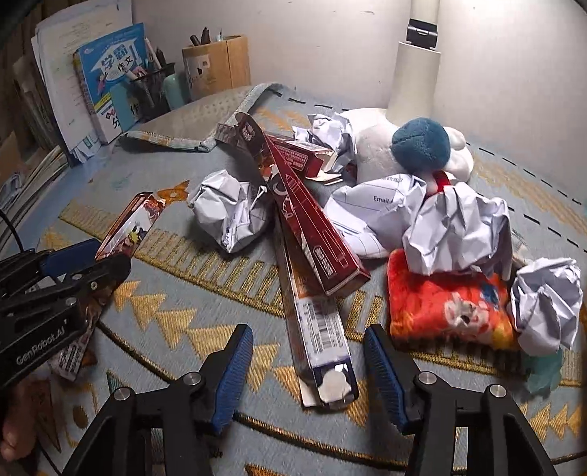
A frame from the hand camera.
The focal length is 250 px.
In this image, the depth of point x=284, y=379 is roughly 11 centimetres.
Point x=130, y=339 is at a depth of 12 centimetres.
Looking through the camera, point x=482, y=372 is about 10 centimetres away.
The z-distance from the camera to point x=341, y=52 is 27 centimetres.
